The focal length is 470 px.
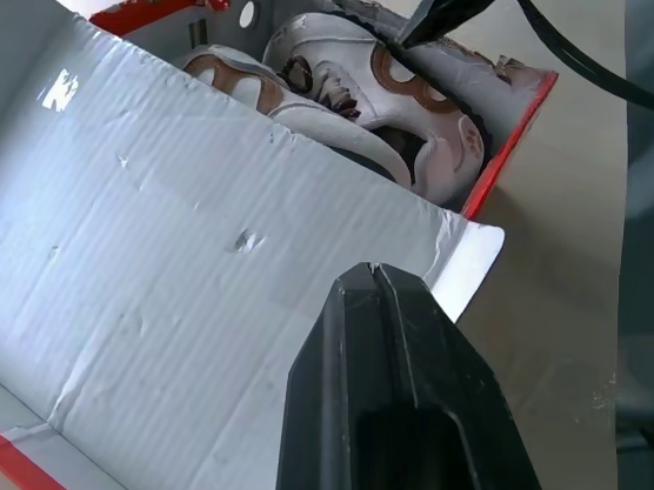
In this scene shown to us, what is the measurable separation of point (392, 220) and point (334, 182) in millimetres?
23

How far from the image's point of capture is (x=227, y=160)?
0.527 ft

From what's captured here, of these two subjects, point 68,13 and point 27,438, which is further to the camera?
point 68,13

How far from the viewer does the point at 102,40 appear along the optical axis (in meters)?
0.181

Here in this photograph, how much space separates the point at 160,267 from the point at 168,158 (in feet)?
0.129

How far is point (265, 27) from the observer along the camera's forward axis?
282 millimetres

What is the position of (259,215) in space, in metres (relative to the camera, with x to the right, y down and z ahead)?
(-0.022, -0.010, 0.154)

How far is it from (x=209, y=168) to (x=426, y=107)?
119 mm

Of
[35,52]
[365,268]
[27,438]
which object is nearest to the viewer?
[365,268]

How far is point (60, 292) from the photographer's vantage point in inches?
6.25

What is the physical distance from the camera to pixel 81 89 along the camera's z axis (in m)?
0.176

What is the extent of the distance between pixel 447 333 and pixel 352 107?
0.598 ft

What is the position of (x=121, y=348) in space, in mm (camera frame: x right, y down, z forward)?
(-67, 34, 151)

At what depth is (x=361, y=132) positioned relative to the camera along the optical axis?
19.3 centimetres

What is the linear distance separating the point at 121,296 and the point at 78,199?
0.134ft

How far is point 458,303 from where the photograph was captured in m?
0.124

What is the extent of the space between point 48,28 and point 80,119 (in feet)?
0.140

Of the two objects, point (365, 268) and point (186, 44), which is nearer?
point (365, 268)

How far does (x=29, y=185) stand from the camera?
0.170m

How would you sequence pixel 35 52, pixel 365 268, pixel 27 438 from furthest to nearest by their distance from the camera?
pixel 35 52 > pixel 27 438 > pixel 365 268

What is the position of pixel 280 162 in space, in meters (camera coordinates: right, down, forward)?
(-0.016, -0.028, 0.158)

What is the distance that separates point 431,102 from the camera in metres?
0.230

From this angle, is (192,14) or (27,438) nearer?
(27,438)
